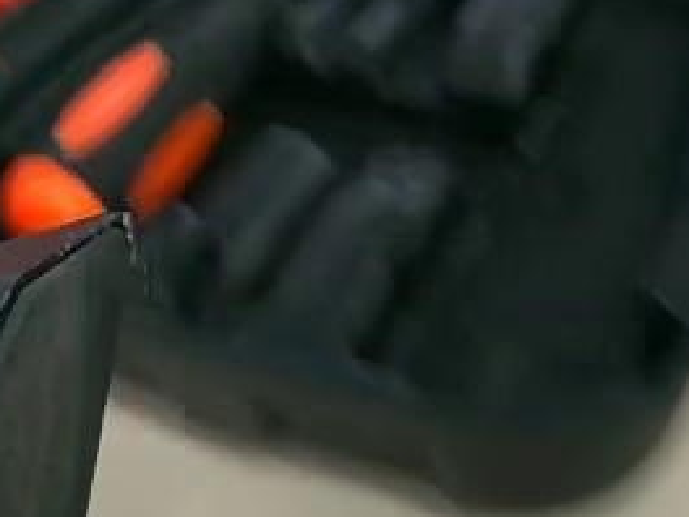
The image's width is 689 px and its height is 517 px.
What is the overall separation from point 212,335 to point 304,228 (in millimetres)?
33

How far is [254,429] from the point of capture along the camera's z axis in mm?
161

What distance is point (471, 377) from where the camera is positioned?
6.50 inches

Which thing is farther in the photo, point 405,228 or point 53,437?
point 405,228

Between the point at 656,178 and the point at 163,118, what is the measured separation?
9.6 cm

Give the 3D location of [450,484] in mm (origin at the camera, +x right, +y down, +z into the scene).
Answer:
(15, 33, 150)

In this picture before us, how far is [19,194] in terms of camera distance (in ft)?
0.616

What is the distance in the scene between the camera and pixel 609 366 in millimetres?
166

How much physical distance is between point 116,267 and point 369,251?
0.239 ft

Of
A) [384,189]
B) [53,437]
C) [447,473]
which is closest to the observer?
[53,437]

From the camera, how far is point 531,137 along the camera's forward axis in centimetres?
20.9

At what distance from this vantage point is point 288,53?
0.222m

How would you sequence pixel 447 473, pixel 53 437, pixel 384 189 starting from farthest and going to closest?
pixel 384 189 → pixel 447 473 → pixel 53 437

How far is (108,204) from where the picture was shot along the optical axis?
0.185 metres

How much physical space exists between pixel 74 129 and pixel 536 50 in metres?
0.093

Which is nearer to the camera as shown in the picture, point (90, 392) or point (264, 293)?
point (90, 392)

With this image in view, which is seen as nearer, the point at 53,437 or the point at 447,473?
the point at 53,437

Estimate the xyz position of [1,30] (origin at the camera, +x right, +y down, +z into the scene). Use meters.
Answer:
(-0.072, -0.048, 0.218)

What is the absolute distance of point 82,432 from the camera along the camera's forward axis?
9.0 centimetres

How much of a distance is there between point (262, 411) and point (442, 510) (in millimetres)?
30

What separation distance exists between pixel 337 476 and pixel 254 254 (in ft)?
0.141

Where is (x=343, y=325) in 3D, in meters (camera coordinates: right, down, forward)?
(0.000, 0.010, 0.159)

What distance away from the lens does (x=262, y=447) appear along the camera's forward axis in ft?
0.529
